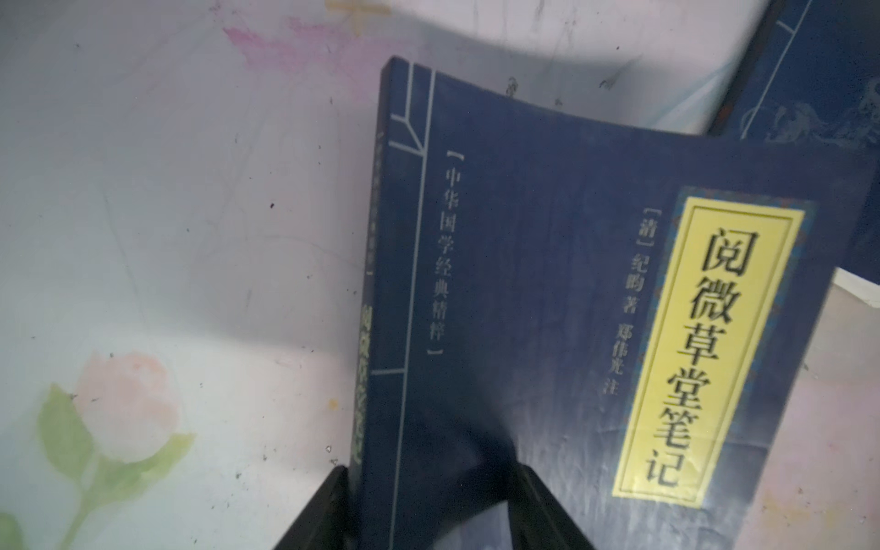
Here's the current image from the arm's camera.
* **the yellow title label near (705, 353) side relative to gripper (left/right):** right
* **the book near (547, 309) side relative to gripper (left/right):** right
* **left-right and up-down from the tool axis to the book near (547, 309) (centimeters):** right 3.5, up 4.2
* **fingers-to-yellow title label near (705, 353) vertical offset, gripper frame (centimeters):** up 3.0
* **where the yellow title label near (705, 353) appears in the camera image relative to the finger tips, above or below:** above
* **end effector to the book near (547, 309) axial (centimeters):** 1.9
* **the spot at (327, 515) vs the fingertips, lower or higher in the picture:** lower
